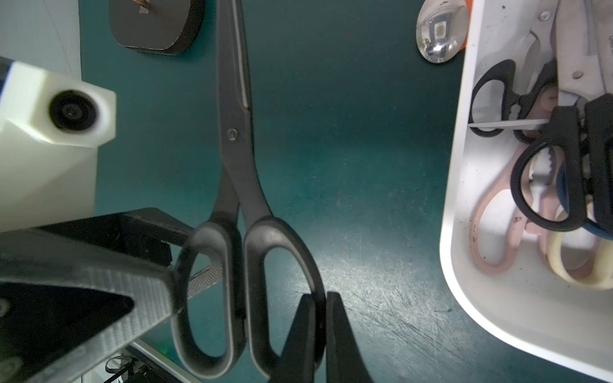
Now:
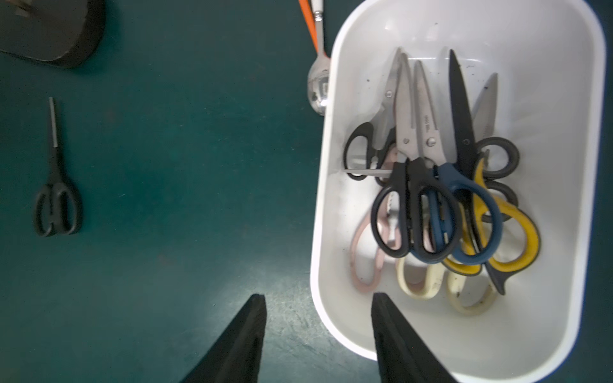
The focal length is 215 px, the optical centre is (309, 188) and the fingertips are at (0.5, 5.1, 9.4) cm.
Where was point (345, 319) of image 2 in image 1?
[478, 299]
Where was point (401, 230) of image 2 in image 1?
[571, 197]
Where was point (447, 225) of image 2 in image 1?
out of view
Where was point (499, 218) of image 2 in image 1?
out of view
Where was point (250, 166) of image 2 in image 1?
[343, 131]
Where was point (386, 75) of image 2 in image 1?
out of view
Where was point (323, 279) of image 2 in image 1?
[453, 250]
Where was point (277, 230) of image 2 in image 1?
[373, 199]
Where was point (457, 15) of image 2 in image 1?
out of view
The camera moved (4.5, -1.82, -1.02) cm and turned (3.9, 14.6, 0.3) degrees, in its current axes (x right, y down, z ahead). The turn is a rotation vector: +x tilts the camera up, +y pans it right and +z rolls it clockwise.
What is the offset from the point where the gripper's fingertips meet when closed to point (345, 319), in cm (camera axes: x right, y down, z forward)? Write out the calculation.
In image 1: (478, 299)
Lens distortion: small
Corrected for the turn = (478, 299) rotated by (-3.9, -14.6, -0.3) degrees = (407, 300)
Shift in x = 407 − 345 = 62 px
Pixels from centre = 407 − 309 = 98 px
Depth = (focal length × move right − pixels from centre × move ahead) ÷ shift = (215 × 4.5 − 98 × (-1.02)) ÷ 62 = (967.5 − (-99.96)) ÷ 62 = 1067.46 ÷ 62 = 17.2 cm
Right of the camera ≈ 2.9 cm
Down from the camera ≈ 9.8 cm
From the fingertips = (right, down, depth) − fingertips = (2.9, 9.8, 17.2) − (0.5, 5.1, 9.4) = (2.4, 4.7, 7.8) cm
If I closed now, would that point be between the fingertips? no
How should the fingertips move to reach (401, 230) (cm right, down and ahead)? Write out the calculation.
In image 1: (571, 197)
Lens distortion: small
Corrected for the turn = (571, 197) rotated by (-3.9, -14.6, -0.3) degrees = (466, 207)
Shift in x = 466 − 401 = 65 px
Pixels from centre = 466 − 309 = 157 px
Depth = (focal length × move right − pixels from centre × move ahead) ÷ shift = (215 × 4.5 − 157 × (-1.02)) ÷ 65 = (967.5 − (-160.14)) ÷ 65 = 1127.64 ÷ 65 = 17.3 cm
Right of the camera ≈ 7.5 cm
Down from the camera ≈ 3.2 cm
From the fingertips = (right, down, depth) − fingertips = (7.5, 3.2, 17.3) − (0.5, 5.1, 9.4) = (7.0, -1.9, 7.9) cm
If I closed now, would that point be between the fingertips? no
